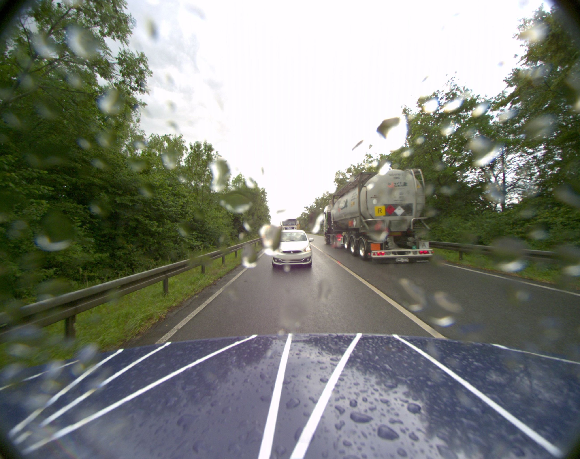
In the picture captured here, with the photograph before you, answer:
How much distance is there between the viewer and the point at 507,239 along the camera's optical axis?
881cm

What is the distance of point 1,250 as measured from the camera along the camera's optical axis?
4.65 m

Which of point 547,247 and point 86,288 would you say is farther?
point 547,247

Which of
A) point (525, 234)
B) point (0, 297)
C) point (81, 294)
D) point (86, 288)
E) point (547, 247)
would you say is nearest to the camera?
point (0, 297)

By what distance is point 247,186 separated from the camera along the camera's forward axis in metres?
31.5

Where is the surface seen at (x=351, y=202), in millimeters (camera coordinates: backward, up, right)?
(-10287, 1489, 3061)

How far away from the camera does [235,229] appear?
2532 cm

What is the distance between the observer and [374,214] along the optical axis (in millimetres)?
7586

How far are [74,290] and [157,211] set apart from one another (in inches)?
187

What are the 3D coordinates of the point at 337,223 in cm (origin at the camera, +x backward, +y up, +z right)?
(-1359, 54, 309)

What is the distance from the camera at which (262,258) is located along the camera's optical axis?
38.4 ft

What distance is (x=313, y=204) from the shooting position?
74311 millimetres

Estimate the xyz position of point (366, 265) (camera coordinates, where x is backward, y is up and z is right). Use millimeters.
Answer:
(-8482, -1406, 3139)

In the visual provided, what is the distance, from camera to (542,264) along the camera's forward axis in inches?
215

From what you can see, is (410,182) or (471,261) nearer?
(410,182)

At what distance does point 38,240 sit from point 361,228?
9.99 m

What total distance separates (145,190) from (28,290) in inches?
237

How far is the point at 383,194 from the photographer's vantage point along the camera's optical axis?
7028 millimetres

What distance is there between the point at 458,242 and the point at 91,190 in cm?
1709

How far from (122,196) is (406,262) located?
11629 mm

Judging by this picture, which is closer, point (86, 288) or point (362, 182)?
point (86, 288)

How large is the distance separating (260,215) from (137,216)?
41.6m

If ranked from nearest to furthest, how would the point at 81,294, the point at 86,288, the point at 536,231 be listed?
1. the point at 81,294
2. the point at 86,288
3. the point at 536,231
